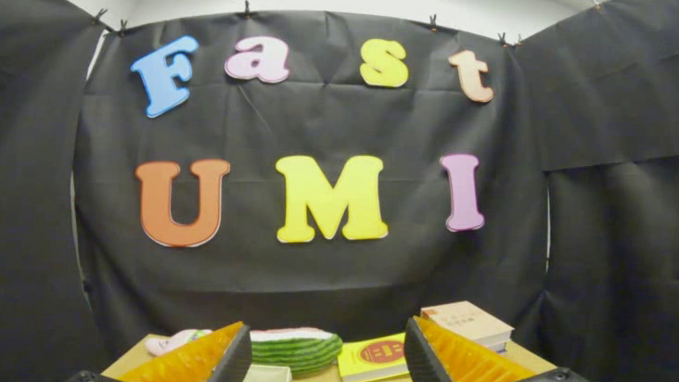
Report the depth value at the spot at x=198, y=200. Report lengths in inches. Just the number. 34.8
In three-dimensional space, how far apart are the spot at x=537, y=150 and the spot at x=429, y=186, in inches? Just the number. 23.0
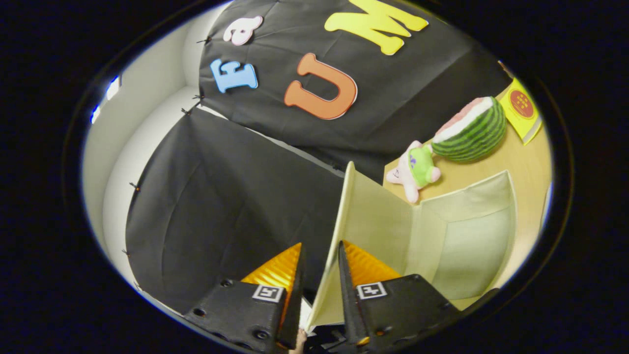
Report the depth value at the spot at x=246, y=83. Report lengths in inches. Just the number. 25.0
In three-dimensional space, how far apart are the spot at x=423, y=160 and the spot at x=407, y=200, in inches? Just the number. 7.1
